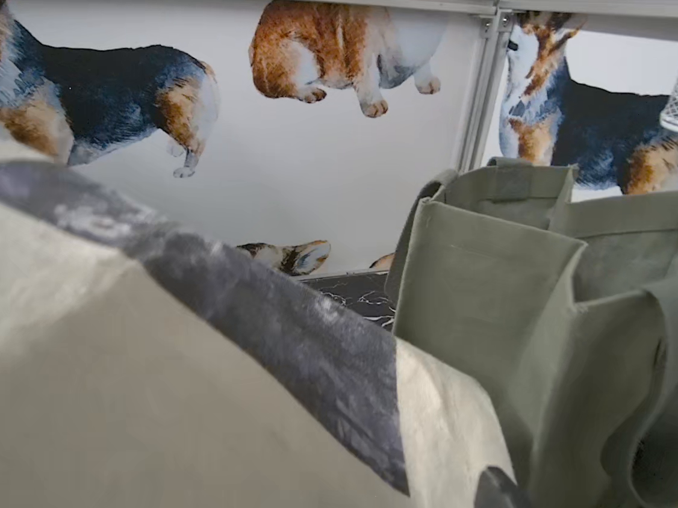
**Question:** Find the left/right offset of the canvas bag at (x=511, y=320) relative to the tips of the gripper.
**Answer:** Right 10.6 centimeters.

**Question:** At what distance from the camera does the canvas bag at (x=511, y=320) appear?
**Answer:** 25.6 centimeters.

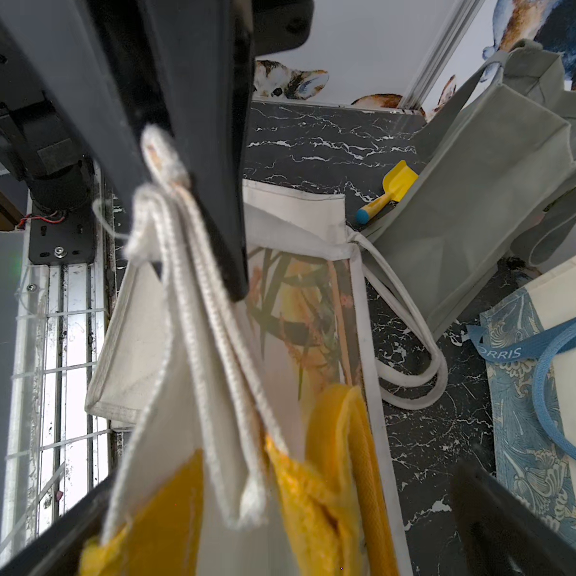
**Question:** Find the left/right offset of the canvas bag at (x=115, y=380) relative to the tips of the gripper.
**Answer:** Left 20.4 centimeters.

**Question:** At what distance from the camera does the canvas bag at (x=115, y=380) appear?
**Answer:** 35.5 centimeters.

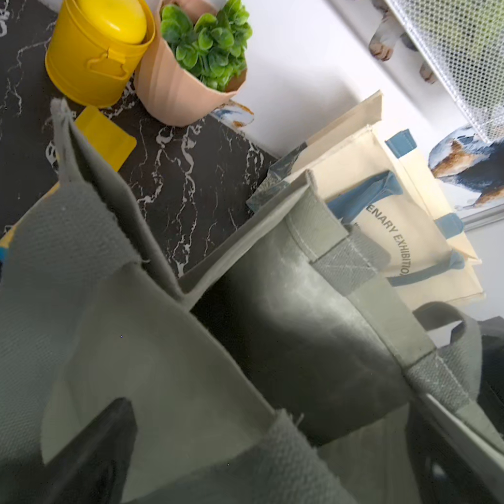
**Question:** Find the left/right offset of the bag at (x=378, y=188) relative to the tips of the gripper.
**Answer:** Right 14.2 centimeters.

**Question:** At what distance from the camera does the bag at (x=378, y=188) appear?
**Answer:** 43.9 centimeters.

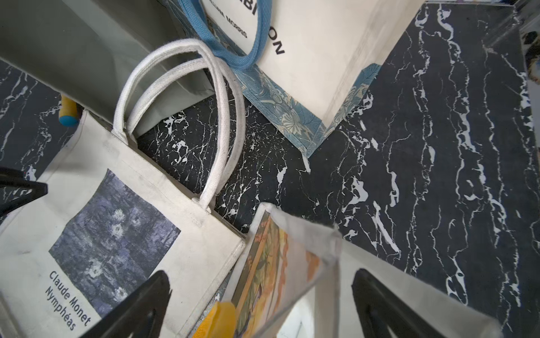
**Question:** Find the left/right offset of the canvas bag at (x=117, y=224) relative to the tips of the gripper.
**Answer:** Left 24.1 centimeters.

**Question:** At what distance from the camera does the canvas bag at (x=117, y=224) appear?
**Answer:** 31.0 centimeters.

